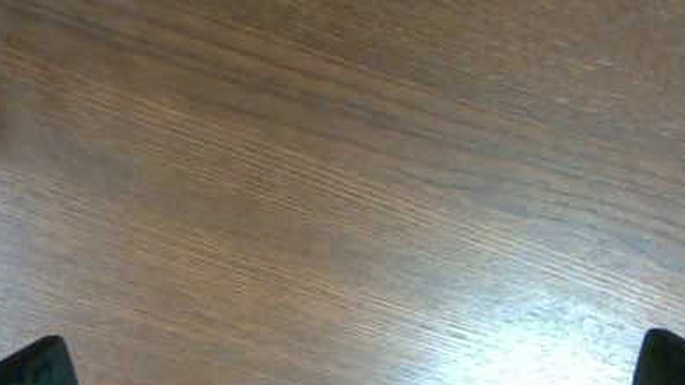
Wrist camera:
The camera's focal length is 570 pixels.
Depth estimate for point (336,197), please. 9.0 in
Depth estimate for point (445,341), please. 10.0 in
Depth estimate for point (158,320), please. 9.7 in
Depth estimate for point (283,155), please. 8.7 in
